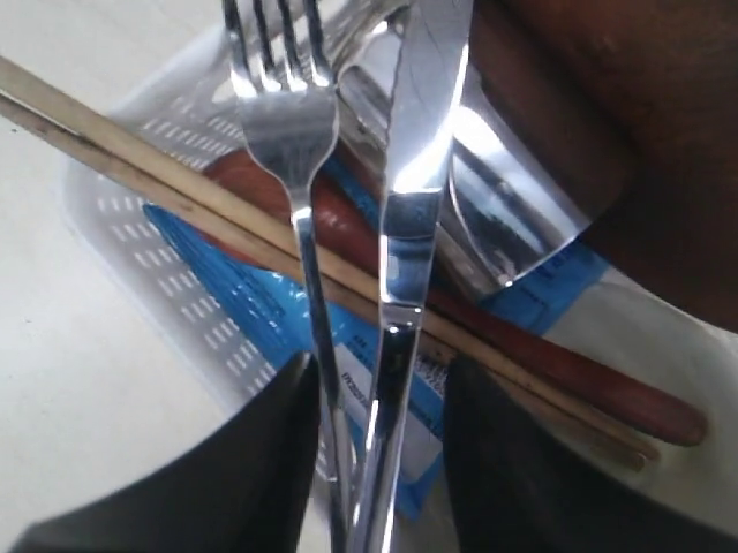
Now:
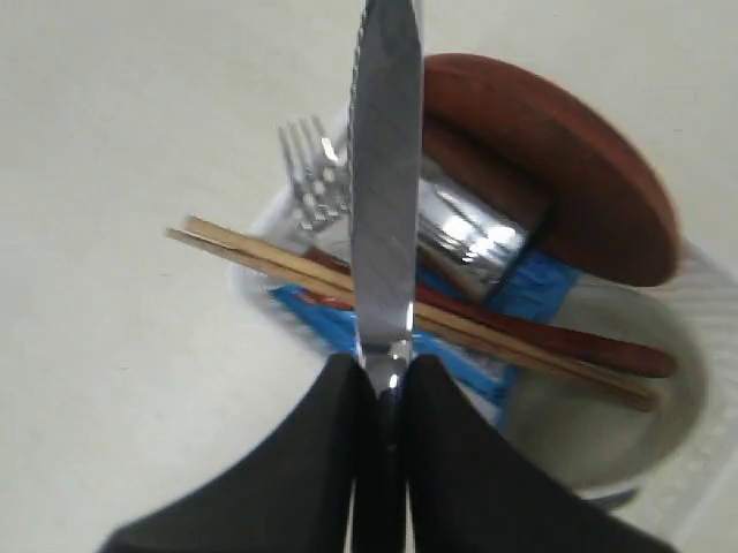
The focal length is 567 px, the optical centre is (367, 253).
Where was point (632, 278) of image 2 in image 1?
[693, 306]
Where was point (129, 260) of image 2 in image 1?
out of view
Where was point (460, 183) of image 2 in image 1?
[497, 109]
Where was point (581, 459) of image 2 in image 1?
hidden
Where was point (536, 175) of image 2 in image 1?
[619, 124]
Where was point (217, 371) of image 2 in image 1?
[63, 291]
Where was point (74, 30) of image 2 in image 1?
out of view
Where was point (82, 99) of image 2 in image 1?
out of view
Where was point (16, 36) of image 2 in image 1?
out of view
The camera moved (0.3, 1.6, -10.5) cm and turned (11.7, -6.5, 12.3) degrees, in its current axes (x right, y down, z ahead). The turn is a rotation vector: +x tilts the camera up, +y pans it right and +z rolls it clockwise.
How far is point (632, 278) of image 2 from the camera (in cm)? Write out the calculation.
Match in image 1: (693, 306)
Lens distortion: small
Without the rotation = (693, 306) rotated by (-11.7, 6.5, -12.3) degrees = (814, 347)
Disparity in x = 814 − 632 = 182 px
Pixels from centre = 814 − 367 = 447 px
Depth = (focal length × move right − pixels from centre × move ahead) / disparity = (567 × 0.3 − 447 × (-10.5)) / 182 = (170.1 − (-4693.5)) / 182 = 4863.6 / 182 = 26.7 cm
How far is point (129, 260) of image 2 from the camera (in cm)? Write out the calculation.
Match in image 1: out of view, so can't triangulate
Depth ≈ 34.9 cm
